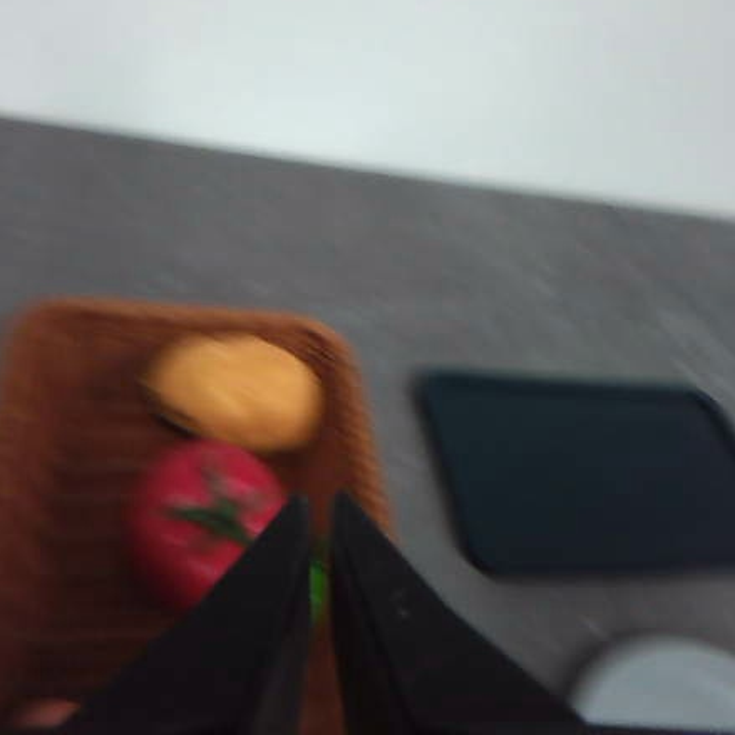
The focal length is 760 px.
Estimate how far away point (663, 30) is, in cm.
72.1
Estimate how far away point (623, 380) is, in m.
0.632
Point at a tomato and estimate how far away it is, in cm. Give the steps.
Position in the image: (201, 501)
Endpoints: (139, 573), (247, 452)
Span in the image = sqrt((247 - 139)^2 + (573 - 452)^2) = 162 px
True span: about 7.4 cm
Distance from the camera = focal length * true span / span in the image = 760 * 7.4 / 162 = 34.7 cm
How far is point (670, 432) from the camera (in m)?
0.594
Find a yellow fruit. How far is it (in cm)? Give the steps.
Position in the image: (231, 387)
Endpoints: (153, 364), (321, 412)
Span in the image = sqrt((321 - 153)^2 + (412 - 364)^2) = 175 px
True span: about 10.2 cm
Distance from the camera = focal length * true span / span in the image = 760 * 10.2 / 175 = 44.3 cm
